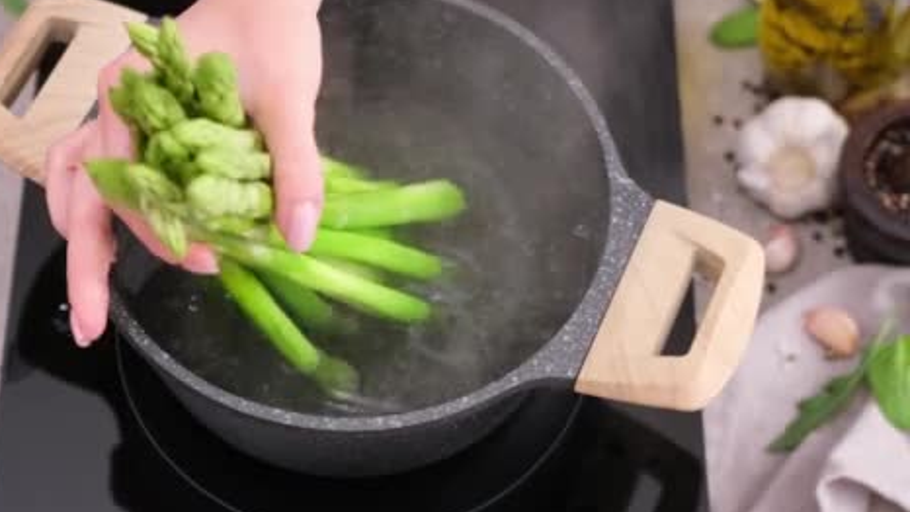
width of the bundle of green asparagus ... 0.061 meters
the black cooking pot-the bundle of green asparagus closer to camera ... The bundle of green asparagus
